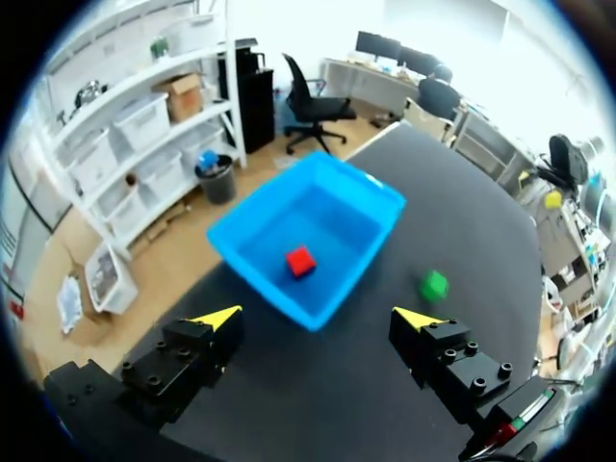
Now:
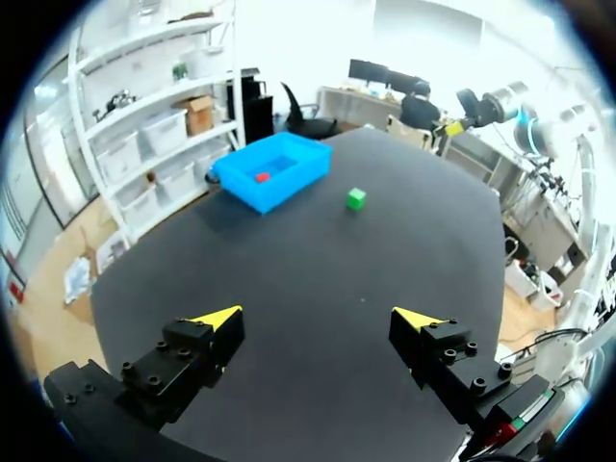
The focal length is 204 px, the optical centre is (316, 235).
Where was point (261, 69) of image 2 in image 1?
[259, 40]
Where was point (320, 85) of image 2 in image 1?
[323, 57]
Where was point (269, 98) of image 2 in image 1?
[269, 72]
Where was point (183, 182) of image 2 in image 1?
[170, 178]
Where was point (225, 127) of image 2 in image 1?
[217, 108]
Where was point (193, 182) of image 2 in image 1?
[182, 176]
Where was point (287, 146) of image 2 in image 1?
[322, 173]
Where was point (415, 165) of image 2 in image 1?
[470, 193]
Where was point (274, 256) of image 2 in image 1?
[340, 403]
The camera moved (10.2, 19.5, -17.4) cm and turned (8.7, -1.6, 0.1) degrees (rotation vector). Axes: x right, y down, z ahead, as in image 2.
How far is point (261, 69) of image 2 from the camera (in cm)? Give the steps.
Same point in image 1: (259, 40)
Lens distortion: too large to triangulate
Depth ≈ 157.7 cm
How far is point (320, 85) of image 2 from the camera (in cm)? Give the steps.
Same point in image 1: (323, 57)
Lens distortion: too large to triangulate
Depth ≈ 232.3 cm
